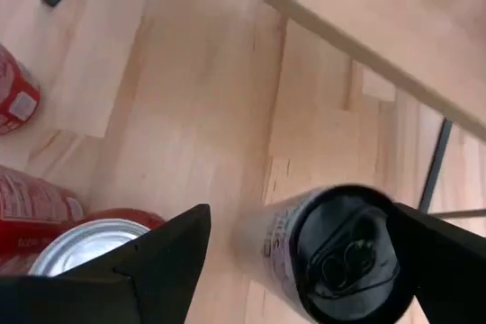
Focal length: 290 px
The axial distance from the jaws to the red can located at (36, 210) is 3.7 cm.
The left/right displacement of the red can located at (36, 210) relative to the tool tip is 13.6 cm left.
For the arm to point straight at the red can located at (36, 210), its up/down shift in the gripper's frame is 2.0 cm down.
